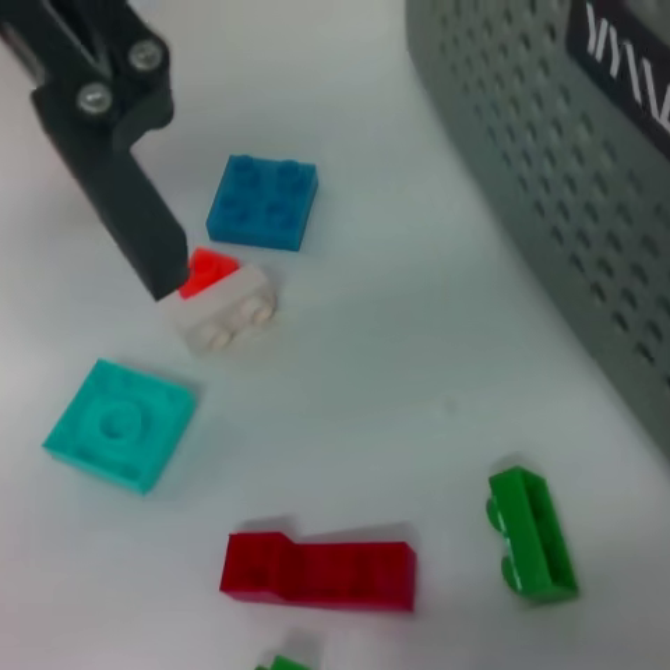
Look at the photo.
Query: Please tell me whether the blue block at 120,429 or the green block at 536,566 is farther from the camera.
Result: The farther one is the blue block.
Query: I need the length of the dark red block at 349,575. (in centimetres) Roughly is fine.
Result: It's about 5cm long.
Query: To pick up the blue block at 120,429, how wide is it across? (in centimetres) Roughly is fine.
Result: About 3cm, judging by the image.
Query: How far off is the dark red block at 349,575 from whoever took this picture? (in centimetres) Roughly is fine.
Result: Around 22cm.
